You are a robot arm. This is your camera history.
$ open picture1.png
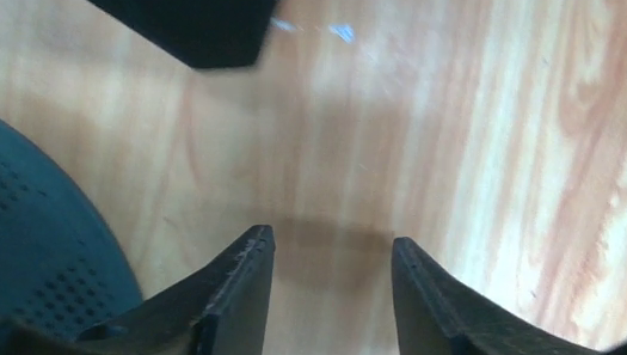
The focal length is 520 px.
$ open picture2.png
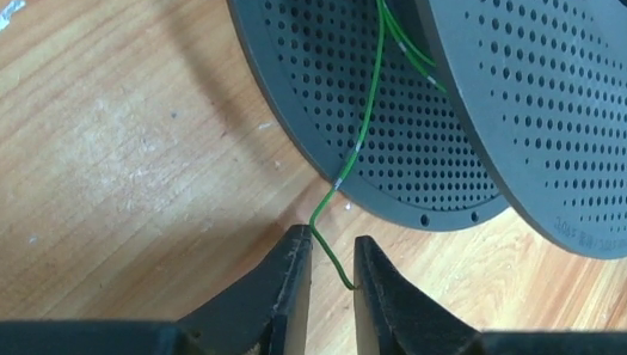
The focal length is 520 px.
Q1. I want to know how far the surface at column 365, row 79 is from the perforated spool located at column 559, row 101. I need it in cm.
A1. Approximately 6.4 centimeters

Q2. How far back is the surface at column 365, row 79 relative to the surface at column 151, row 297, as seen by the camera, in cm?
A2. Approximately 3.5 centimeters

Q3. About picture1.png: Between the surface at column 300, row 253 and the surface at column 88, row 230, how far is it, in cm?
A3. Approximately 6.4 centimeters

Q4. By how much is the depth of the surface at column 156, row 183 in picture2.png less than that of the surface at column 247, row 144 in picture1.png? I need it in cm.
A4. 2.4 centimeters

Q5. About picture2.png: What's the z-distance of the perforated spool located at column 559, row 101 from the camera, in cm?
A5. Approximately 12.0 centimeters

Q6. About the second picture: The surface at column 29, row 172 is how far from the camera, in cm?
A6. Approximately 11.4 centimeters

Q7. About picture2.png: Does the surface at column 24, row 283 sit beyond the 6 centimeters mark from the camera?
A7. Yes

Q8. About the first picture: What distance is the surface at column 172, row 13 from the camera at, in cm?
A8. Approximately 8.0 centimeters

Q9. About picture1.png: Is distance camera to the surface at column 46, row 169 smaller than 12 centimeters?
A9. No

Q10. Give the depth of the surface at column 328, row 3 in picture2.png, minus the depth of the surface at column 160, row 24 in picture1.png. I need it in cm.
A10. 7.6 centimeters

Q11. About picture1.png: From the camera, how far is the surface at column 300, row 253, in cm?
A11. Approximately 15.7 centimeters

